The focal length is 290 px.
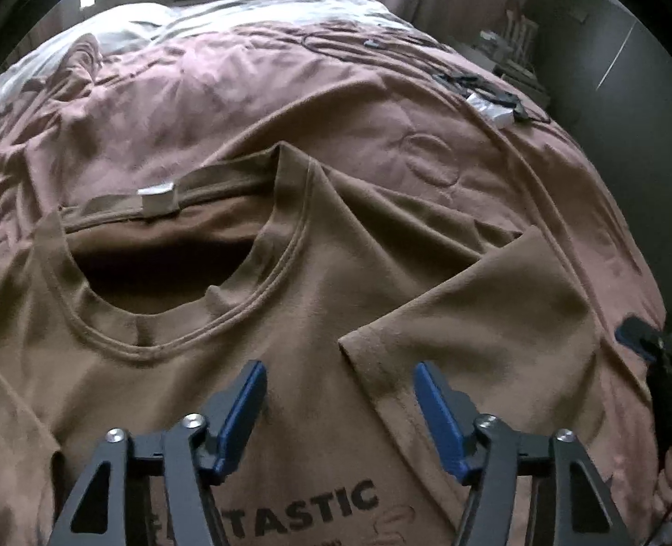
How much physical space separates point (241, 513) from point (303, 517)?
2.7cm

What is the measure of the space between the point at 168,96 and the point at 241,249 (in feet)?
0.55

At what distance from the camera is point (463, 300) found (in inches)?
5.73

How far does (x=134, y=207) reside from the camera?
0.14 m

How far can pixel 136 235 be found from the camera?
0.13 meters

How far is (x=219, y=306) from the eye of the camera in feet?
0.43

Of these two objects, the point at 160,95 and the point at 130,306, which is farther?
the point at 160,95

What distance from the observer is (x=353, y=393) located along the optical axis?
0.394 ft

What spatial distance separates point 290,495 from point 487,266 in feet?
0.51

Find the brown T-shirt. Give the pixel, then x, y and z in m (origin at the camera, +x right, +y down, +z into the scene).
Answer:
(160, 385), at (-0.081, 0.051, 0.106)

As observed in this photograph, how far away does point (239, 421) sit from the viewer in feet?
0.25

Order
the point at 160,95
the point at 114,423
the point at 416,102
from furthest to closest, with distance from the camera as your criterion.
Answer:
the point at 416,102 > the point at 160,95 > the point at 114,423

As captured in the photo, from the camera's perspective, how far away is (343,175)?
167mm

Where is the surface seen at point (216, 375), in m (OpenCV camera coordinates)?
(-0.054, 0.046, 0.114)

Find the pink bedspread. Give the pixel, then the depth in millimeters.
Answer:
[243,94], 190 millimeters

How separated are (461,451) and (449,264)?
0.377ft

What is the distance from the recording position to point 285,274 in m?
0.14

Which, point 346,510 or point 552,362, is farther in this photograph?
point 552,362

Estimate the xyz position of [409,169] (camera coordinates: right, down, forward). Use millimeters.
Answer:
(52, -74, 189)
